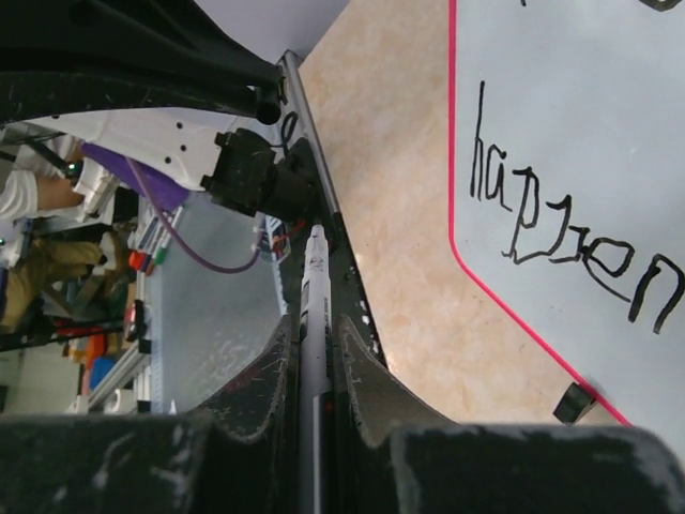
- Can you tell me whether pixel x=219, y=178 or pixel x=671, y=200 is closer to the camera?
a) pixel x=671, y=200
b) pixel x=219, y=178
- a
- Camera distance of pixel x=289, y=217?
a) 58 centimetres
b) 84 centimetres
- a
- Tell me the distance from the camera to pixel x=121, y=410.
a) 49 centimetres
b) 87 centimetres
- b
- Need to know if pixel x=317, y=303 is further from the camera than pixel x=549, y=392.
a) No
b) Yes
- a
- What distance is pixel x=362, y=305 from the camera at?
a) 48 centimetres
b) 105 centimetres
- a
- What's the 3D distance pixel x=671, y=200 to pixel x=289, y=217?
a) 45 centimetres
b) 70 centimetres
c) 19 centimetres
d) 29 centimetres
- a
